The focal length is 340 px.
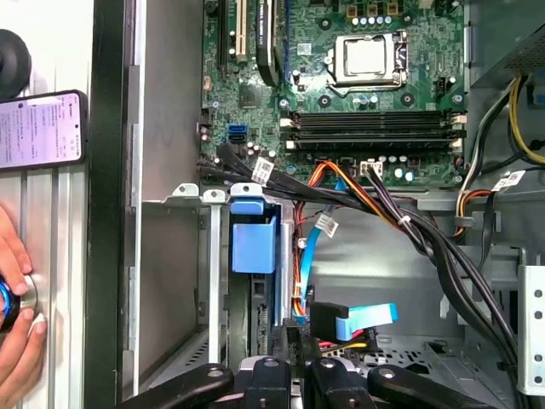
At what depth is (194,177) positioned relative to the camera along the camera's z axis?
319mm

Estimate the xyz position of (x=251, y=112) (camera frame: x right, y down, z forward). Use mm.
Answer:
(-19, -93, 325)

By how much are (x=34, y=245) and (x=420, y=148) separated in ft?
1.377

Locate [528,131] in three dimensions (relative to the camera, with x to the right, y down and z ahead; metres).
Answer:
(0.233, -0.070, 0.302)

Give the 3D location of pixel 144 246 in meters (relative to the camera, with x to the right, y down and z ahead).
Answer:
(-0.087, 0.026, 0.230)

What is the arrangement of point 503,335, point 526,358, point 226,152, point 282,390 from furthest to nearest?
point 226,152, point 503,335, point 526,358, point 282,390

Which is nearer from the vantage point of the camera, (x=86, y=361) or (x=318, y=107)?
(x=86, y=361)

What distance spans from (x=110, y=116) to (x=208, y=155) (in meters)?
0.156

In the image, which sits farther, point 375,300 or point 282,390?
point 375,300

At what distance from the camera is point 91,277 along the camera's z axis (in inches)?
6.89

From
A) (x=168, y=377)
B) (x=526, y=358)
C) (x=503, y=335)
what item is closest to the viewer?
(x=526, y=358)

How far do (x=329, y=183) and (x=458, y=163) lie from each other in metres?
0.111

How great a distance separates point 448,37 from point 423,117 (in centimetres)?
8.0

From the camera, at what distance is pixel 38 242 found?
0.377 meters

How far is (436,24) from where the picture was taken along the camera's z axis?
1.002 ft

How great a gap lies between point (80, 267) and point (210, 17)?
29.8 cm

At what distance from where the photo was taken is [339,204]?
262mm

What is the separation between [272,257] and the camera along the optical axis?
0.183m

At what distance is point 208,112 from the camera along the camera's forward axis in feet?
1.063

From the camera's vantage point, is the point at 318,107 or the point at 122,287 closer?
the point at 122,287

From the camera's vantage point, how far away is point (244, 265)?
181 mm

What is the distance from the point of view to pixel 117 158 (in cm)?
17.5

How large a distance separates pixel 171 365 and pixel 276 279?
0.372 feet
